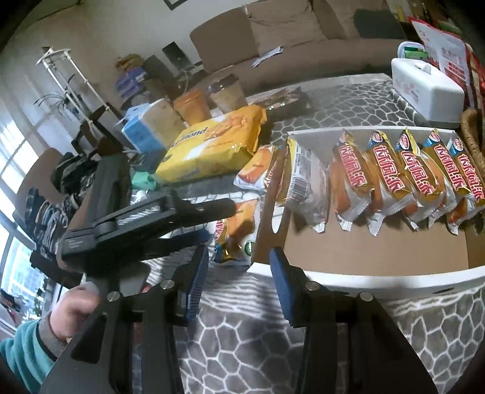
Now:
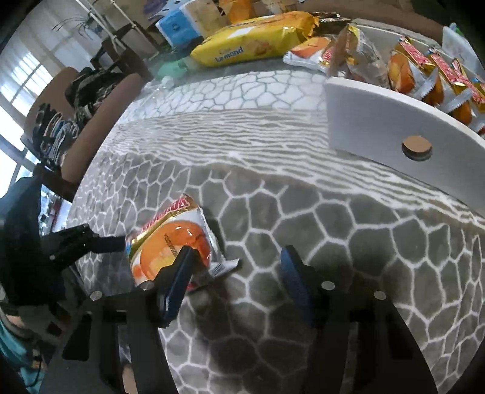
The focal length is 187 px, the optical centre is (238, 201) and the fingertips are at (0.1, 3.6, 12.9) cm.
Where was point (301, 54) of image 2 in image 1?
[248, 178]
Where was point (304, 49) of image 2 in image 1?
[249, 173]
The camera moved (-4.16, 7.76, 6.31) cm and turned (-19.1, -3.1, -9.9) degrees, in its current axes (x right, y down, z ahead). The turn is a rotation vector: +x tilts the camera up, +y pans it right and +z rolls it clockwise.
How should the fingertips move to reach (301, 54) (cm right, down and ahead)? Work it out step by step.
Match in image 1: (248, 178)
Lens distortion: too large to triangulate
Depth by eye: about 17.4 cm
Right of the camera: about 8.1 cm
Down from the camera: about -18.9 cm
From the fingertips = (right, down, depth) - fingertips = (8.1, -18.9, 17.4) - (0.1, 3.6, 12.9) = (8.0, -22.5, 4.5) cm
If I closed now, would that point be between the fingertips? no
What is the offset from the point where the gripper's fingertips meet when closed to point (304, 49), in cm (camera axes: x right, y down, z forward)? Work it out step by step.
Match in image 1: (249, 173)
Lens distortion: too large to triangulate
Depth by eye: about 17.0 cm
Right of the camera: about 8.5 cm
Down from the camera: about -19.6 cm
From the fingertips = (right, down, depth) - fingertips = (8.5, -19.6, 17.0) - (0.1, 3.6, 12.9) = (8.4, -23.2, 4.1) cm
If I closed now, would that point be between the fingertips? no
